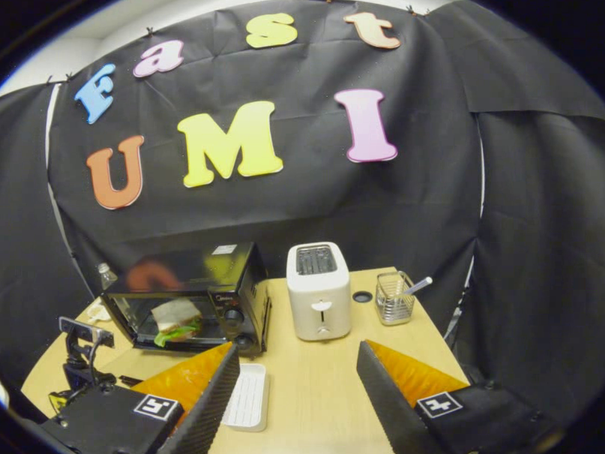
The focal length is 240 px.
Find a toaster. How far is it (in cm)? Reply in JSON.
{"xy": [317, 271], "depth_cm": 44.9}
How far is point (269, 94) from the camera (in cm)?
61.7
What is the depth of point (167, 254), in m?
0.563
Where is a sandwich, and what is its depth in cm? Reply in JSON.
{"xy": [177, 316], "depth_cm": 49.1}
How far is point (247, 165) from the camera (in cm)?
71.8
